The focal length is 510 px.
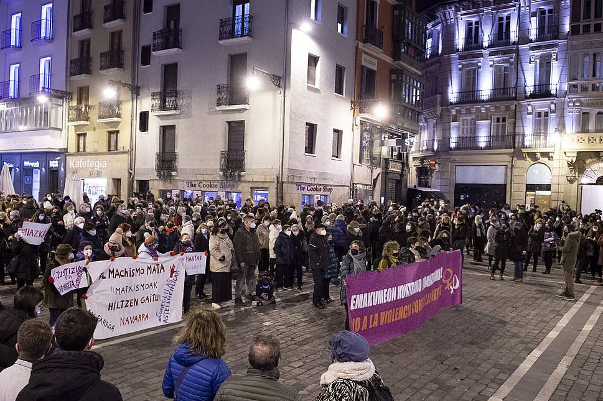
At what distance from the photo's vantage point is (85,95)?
114 feet

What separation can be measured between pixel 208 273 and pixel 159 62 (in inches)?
835

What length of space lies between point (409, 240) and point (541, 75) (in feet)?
108

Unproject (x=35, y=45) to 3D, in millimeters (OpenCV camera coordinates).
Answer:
(-19193, -11178, 37053)

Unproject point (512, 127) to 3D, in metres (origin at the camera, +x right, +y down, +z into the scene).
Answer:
(16.24, -5.64, 40.30)

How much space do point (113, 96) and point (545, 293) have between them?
27.5 metres

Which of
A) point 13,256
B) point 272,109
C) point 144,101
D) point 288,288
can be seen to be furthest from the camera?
point 144,101

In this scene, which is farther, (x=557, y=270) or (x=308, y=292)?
(x=557, y=270)

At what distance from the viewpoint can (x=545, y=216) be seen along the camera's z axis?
76.5 feet

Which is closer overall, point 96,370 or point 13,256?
point 96,370

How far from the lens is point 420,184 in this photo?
158 ft

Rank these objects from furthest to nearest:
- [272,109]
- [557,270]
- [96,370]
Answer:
[272,109]
[557,270]
[96,370]

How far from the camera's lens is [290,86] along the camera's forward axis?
26388 mm

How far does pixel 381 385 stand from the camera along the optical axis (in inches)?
146

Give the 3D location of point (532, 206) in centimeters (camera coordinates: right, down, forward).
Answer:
(1611, 41, 3638)

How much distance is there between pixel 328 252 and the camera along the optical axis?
39.5ft

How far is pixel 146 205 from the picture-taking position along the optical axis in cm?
2021

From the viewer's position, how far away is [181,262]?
10.1m

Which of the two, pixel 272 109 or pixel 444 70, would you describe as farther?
pixel 444 70

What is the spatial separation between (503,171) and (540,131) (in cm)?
388

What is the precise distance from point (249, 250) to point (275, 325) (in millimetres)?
2394

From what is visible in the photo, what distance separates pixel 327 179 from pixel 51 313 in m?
22.6

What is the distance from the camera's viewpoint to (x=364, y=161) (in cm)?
3262
